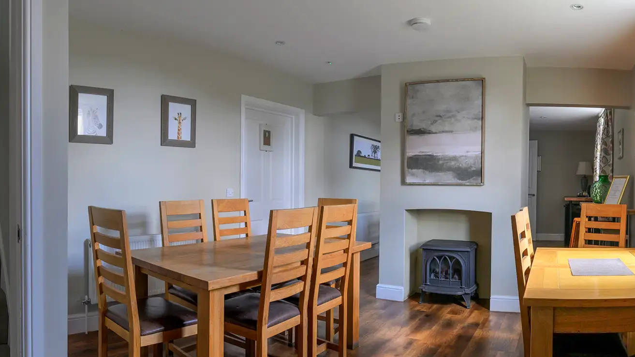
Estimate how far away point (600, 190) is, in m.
4.582
